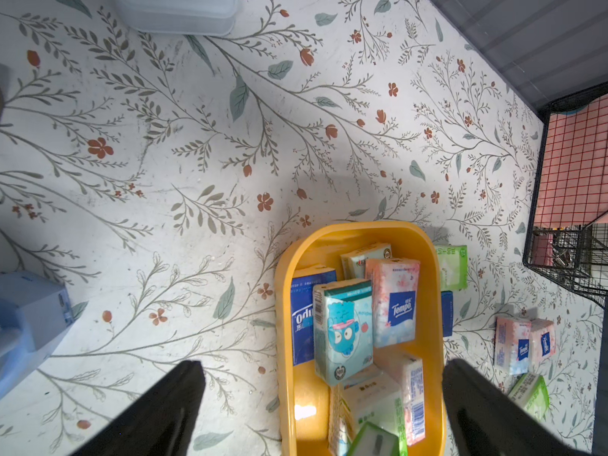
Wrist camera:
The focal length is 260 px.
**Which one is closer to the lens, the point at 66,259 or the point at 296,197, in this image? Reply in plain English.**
That would be the point at 66,259.

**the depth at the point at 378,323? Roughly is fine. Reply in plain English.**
I'd estimate 23 centimetres.

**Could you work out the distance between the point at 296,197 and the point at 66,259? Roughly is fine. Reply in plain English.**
It's about 18 centimetres.

